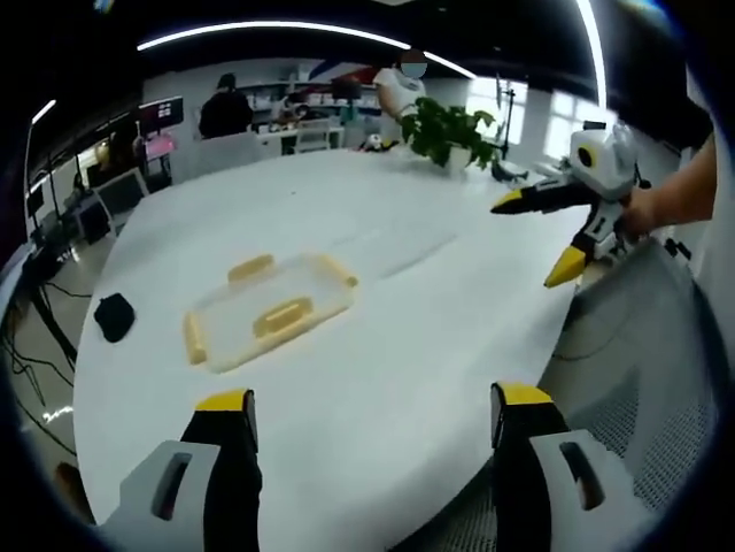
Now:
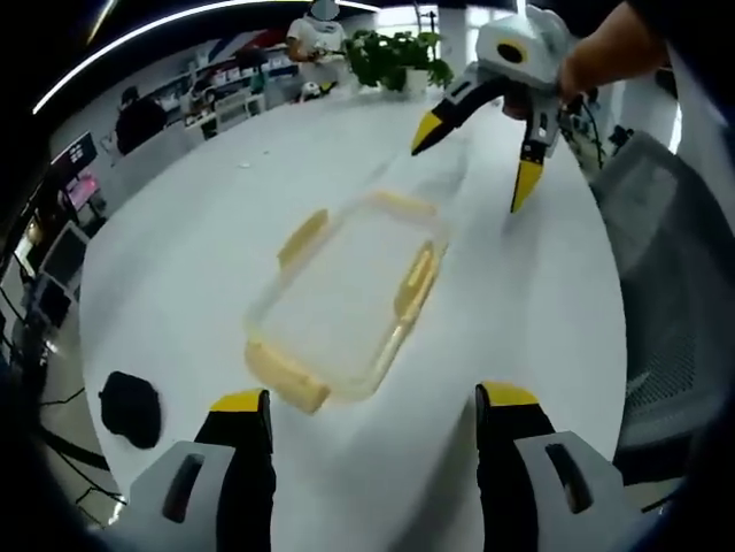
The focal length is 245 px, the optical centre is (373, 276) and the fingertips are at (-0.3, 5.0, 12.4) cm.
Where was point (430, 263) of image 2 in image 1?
[301, 314]
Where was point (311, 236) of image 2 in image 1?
[255, 271]
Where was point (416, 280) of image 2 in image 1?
[275, 318]
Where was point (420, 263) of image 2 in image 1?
[284, 310]
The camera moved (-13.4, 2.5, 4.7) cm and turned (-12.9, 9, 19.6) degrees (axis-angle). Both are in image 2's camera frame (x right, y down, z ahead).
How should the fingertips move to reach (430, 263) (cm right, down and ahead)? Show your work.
In image 1: (301, 314)
Lens distortion: small
Without the rotation = (301, 314) rotated by (12.9, -9, -19.6) degrees = (268, 289)
Disparity in x = 268 - 430 = -162 px
Pixels from centre = 268 - 373 = -105 px
Depth = (focal length * move right - pixels from centre * move ahead) / disparity = (245 * (-13.4) - (-105) * 4.7) / (-162) = (-3283 - (-493.5)) / (-162) = -2789.5 / (-162) = 17.2 cm
Right of the camera = (x - centre x) * depth / focal length = (430 - 373) * 17.2 / 245 = 4.0 cm
Down from the camera = (y - centre y) * depth / focal length = (263 - 276) * 17.2 / 245 = -0.9 cm
From the fingertips = (right, down, depth) - fingertips = (4.0, -0.9, 17.2) - (-0.3, 5.0, 12.4) = (4.3, -5.9, 4.8) cm
Between the fingers? no
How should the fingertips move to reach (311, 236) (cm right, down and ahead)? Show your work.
In image 1: (255, 271)
Lens distortion: too large to triangulate
Estimated depth: about 19.3 cm
Right of the camera: about -5.0 cm
Down from the camera: about -3.3 cm
From the fingertips = (right, down, depth) - fingertips = (-5.0, -3.3, 19.3) - (-0.3, 5.0, 12.4) = (-4.7, -8.3, 6.9) cm
Between the fingers? no
